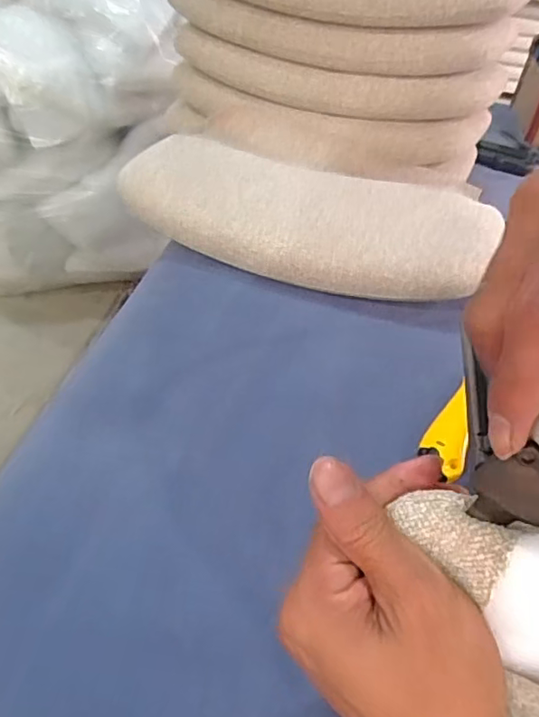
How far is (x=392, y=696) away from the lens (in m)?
0.189

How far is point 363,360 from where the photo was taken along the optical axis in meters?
0.551

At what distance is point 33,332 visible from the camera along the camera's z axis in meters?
1.606

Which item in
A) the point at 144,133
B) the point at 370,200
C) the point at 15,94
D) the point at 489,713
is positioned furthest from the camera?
the point at 144,133

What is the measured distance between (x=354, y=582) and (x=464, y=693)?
0.049 m

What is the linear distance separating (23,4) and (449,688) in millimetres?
1491

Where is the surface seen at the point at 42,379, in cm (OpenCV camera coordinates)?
(-60.9, 5.7, 150.3)

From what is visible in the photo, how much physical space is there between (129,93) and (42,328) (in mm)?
714

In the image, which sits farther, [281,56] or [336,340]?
[281,56]

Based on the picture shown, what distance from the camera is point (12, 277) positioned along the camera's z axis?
162.2 centimetres

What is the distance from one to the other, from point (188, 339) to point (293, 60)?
1.322ft

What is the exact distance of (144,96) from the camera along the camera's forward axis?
130.2cm

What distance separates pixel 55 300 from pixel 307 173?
1.286 m

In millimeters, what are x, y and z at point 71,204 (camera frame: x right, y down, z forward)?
(-498, -388, 1414)

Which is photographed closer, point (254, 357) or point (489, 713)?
point (489, 713)

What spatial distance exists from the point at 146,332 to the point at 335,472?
0.377 m

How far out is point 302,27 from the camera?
67.9 centimetres

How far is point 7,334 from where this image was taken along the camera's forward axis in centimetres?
155.2

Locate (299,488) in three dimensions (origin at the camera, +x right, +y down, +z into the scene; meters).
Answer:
(0.024, 0.102, 0.442)

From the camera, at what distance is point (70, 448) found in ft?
1.422

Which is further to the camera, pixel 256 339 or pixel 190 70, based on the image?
pixel 190 70

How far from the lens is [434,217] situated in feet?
2.054

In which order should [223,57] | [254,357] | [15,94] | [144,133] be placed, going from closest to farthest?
[254,357] → [223,57] → [15,94] → [144,133]
